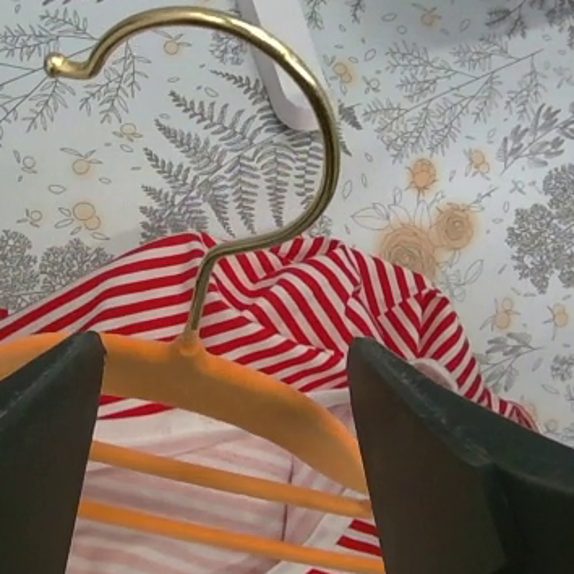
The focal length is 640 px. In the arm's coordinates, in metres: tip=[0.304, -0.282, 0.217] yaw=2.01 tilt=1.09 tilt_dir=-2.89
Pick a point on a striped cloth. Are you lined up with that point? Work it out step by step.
Striped cloth: pixel (286, 307)
Going straight down, the gripper lands at: (204, 353)
Gap right in the image: about 0.074 m
Gap up in the image: about 0.029 m
Image right, in the arm's axes = (cos(yaw), sin(yaw)) = (cos(2.01), sin(2.01)) = (-0.425, 0.905)
Image up, in the arm's axes = (-sin(yaw), cos(yaw)) = (-0.905, -0.425)
Move = gap right * image right + gap up * image up = 0.074 * (-0.425, 0.905) + 0.029 * (-0.905, -0.425) = (-0.058, 0.055) m
New position = tip + move = (0.304, -0.282) + (-0.058, 0.055) = (0.246, -0.227) m
Distance to move = sqrt((-0.058)^2 + 0.055^2) = 0.080 m
Lined up (within 0.02 m)? 0.080 >= 0.02, so no
